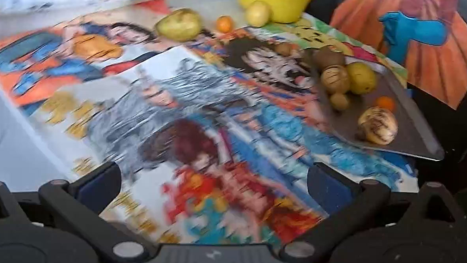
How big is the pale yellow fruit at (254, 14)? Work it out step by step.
True size ≈ 5.8 cm
Endpoints: (245, 17), (271, 10)
Size in pixels = sqrt((271 - 245)^2 + (17 - 10)^2) = 27 px
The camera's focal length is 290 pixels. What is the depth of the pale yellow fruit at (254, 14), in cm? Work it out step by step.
Depth = focal length * true size / size in pixels = 290 * 5.8 / 27 = 62.3 cm
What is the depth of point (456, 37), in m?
0.73
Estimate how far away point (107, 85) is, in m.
0.31
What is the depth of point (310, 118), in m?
0.37
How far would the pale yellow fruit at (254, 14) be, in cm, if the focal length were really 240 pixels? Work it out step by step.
Depth = focal length * true size / size in pixels = 240 * 5.8 / 27 = 51.6 cm
